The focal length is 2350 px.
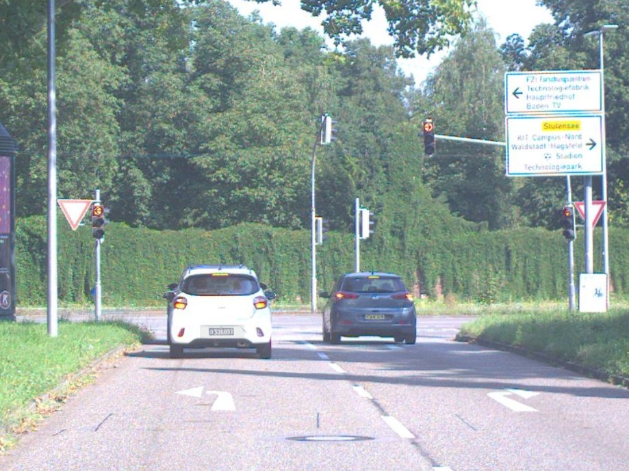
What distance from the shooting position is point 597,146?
175 ft

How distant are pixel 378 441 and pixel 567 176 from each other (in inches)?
1350

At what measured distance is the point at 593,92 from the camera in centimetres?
5331

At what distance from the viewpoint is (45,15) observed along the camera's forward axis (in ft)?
134

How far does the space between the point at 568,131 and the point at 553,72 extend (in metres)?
1.38

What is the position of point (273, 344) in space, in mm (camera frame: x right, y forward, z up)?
(-672, 38320, -1776)

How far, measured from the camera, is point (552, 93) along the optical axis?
5336 cm

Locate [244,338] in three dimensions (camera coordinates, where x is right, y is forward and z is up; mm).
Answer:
(-1134, 37925, -1646)

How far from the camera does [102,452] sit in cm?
1859

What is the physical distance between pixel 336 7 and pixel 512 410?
22.8 metres

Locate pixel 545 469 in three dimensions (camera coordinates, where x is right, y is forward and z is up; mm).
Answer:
(1710, 17407, -1725)

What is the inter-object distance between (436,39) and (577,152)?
9.69 m

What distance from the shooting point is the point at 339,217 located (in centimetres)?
7874

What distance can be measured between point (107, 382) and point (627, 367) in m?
7.32

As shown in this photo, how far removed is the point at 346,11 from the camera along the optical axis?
4660cm

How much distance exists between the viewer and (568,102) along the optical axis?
175 feet

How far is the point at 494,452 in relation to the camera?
18742mm

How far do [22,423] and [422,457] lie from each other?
14.3ft
